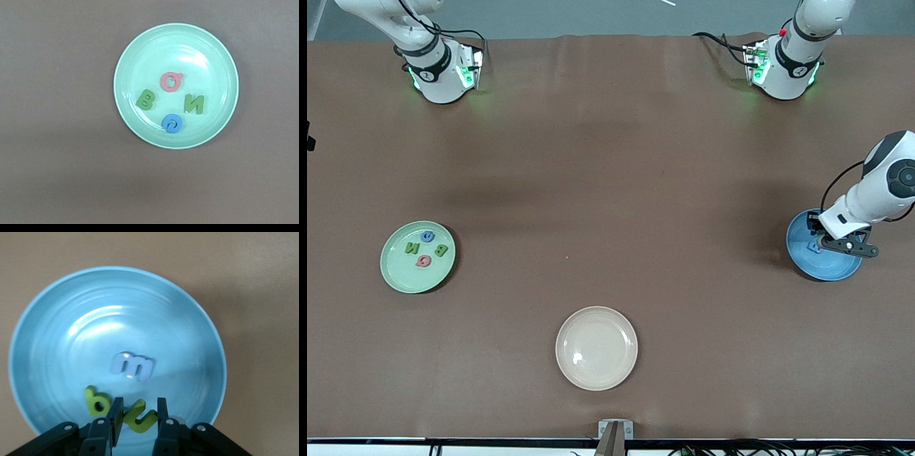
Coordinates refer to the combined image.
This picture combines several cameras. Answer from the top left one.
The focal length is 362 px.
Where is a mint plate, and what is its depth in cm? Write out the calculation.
Location: (132, 49)
Opposite edges: (176, 23), (176, 148)
Apparent size = 148 - 23 = 125 px
True size: about 19.7 cm
Depth = focal length * true size / apparent size = 362 * 19.7 / 125 = 57.1 cm
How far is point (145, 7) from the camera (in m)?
0.57
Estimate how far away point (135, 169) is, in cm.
62.1
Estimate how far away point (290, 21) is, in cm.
57.3
